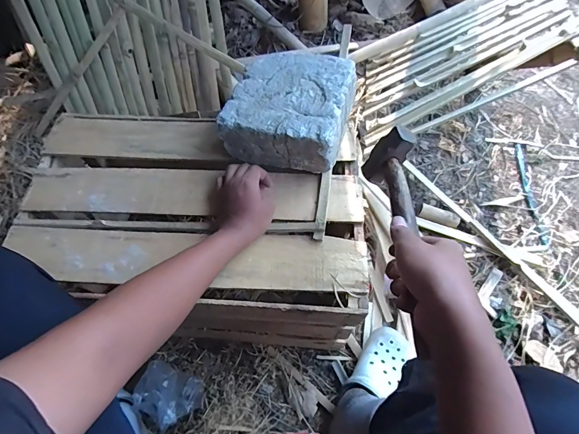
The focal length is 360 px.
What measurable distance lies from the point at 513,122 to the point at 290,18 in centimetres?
80.7

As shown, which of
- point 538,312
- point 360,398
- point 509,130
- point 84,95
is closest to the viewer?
point 360,398

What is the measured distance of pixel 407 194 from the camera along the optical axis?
0.433 meters

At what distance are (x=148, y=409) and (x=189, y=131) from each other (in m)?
0.550

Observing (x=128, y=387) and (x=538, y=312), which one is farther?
(x=538, y=312)

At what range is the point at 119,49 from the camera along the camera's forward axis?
92.2 centimetres

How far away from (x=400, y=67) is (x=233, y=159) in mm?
722

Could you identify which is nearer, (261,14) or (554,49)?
(554,49)

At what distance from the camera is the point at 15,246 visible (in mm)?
569

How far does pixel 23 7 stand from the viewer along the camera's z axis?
852 mm

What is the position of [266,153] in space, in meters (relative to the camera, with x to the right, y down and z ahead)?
(-0.040, -0.108, 0.617)

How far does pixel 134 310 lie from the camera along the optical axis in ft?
1.180

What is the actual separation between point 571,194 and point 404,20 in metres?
0.765

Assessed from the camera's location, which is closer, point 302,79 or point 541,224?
point 302,79

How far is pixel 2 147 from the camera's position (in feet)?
3.298

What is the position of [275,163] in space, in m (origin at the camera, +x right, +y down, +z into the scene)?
(-0.025, -0.093, 0.628)

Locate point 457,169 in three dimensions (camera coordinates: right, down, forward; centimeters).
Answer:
(47.4, -13.6, 104.2)

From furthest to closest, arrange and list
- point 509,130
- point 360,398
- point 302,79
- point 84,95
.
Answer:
point 509,130 → point 84,95 → point 360,398 → point 302,79

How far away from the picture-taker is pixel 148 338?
373 millimetres

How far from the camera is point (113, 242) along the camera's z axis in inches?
23.37

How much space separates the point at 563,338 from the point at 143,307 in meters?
0.930

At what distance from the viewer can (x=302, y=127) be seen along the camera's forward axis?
1.827 ft

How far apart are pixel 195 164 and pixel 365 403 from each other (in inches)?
20.73
